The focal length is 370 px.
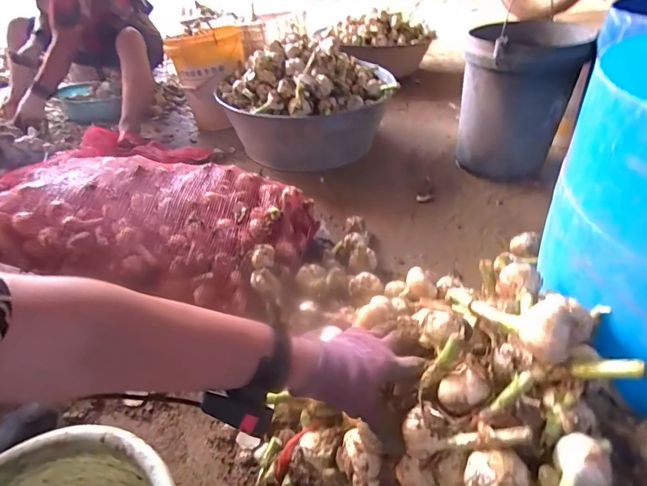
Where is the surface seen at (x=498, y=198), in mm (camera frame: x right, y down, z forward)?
(506, -129, 1070)

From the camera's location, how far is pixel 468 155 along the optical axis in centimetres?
117.0

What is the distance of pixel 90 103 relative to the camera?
5.797 feet

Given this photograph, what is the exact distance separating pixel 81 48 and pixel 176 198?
5.243 ft

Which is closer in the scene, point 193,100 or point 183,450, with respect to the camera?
point 183,450

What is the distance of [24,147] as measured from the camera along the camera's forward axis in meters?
1.40

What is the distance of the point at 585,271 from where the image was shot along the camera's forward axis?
0.44 metres

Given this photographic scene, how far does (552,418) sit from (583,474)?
0.165 feet

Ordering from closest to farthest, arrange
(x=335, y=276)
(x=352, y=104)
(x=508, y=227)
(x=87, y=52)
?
(x=335, y=276) → (x=508, y=227) → (x=352, y=104) → (x=87, y=52)

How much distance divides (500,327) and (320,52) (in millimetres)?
1102

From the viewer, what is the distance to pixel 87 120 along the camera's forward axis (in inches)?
68.57

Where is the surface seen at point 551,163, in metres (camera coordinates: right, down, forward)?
(0.697, -0.243, 1.133)

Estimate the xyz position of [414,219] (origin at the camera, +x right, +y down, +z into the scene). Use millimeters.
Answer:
(241, -63, 984)

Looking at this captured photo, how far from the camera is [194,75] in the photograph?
142.6 centimetres

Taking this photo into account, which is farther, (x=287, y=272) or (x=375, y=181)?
(x=375, y=181)

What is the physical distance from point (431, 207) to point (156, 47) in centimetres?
166.7

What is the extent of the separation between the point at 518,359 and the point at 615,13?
83.3 centimetres

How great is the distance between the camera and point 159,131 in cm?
164.9

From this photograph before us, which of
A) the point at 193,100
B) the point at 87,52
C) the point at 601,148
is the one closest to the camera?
the point at 601,148

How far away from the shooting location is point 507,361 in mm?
402

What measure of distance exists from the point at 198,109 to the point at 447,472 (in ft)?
5.08

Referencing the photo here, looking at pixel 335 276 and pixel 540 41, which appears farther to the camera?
pixel 540 41

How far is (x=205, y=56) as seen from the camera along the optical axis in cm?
138.3
